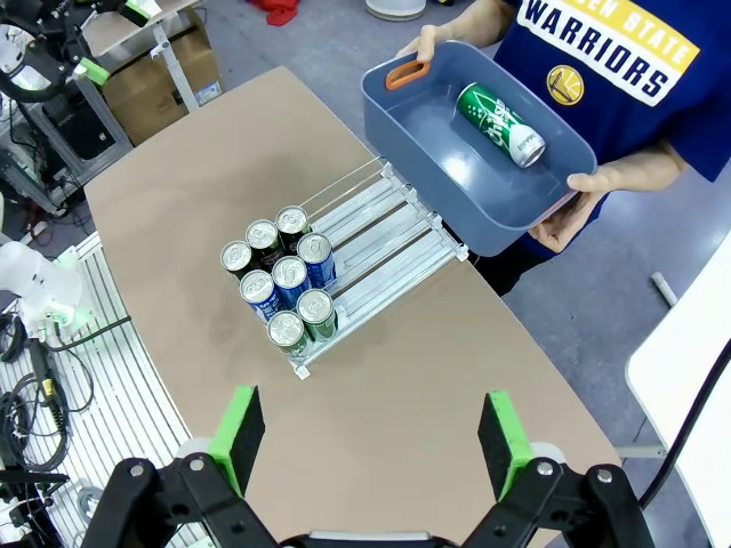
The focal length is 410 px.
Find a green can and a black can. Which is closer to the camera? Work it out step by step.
Green can: pixel (315, 308), depth ~ 57.8 cm
Black can: pixel (263, 234), depth ~ 63.7 cm
Compare the depths: 57.8 < 63.7
Closer: green can
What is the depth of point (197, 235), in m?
0.777
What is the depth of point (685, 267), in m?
1.711
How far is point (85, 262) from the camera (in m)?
0.903
